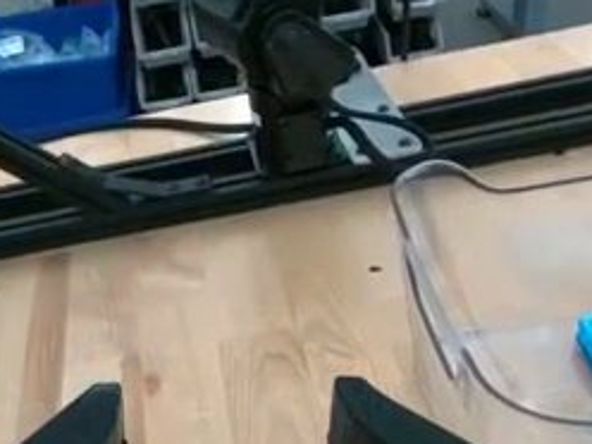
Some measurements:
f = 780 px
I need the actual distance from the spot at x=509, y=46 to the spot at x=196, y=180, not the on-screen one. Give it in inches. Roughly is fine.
13 inches.
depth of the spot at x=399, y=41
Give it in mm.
2264 millimetres.
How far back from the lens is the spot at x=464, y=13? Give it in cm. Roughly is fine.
290 centimetres.
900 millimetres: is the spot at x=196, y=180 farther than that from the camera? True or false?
False.
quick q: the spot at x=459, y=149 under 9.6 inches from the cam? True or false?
False.
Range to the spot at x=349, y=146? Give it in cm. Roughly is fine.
58 centimetres.
